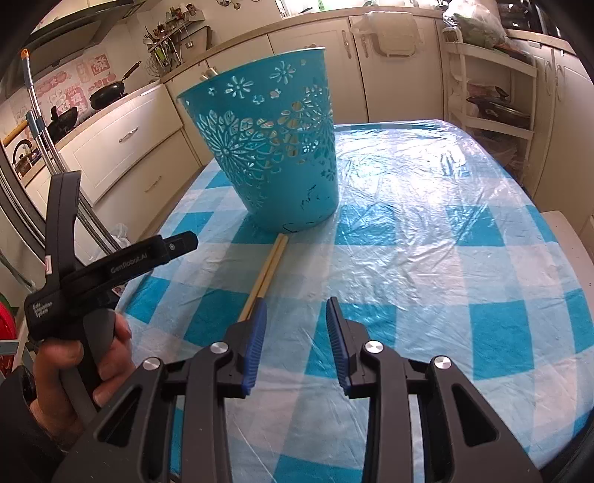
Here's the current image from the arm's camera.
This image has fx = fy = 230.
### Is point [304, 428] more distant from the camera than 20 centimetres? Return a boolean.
false

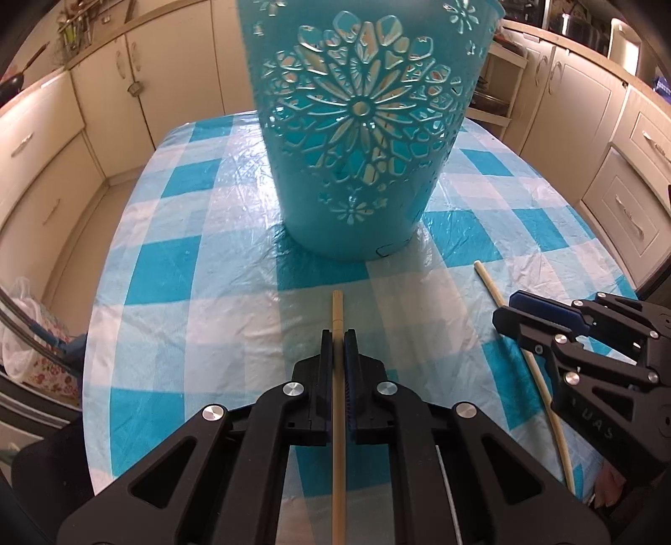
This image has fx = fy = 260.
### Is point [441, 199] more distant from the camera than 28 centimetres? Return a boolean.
false

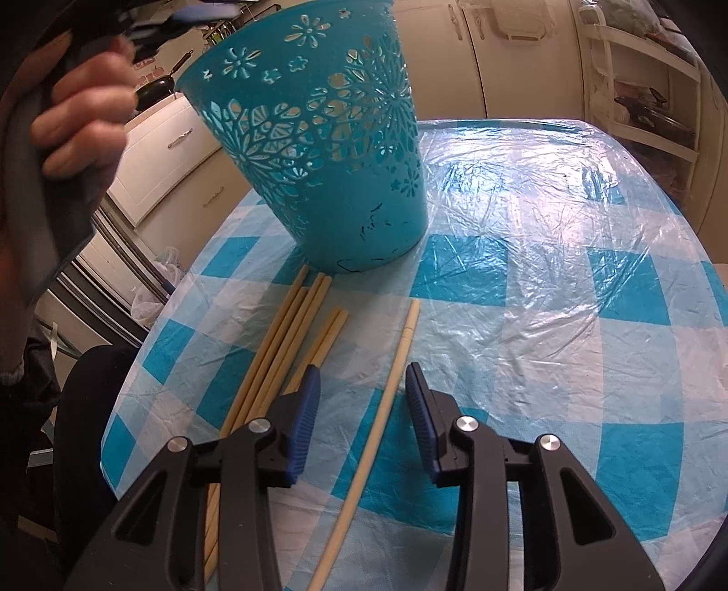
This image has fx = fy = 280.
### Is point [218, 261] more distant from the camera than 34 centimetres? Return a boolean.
false

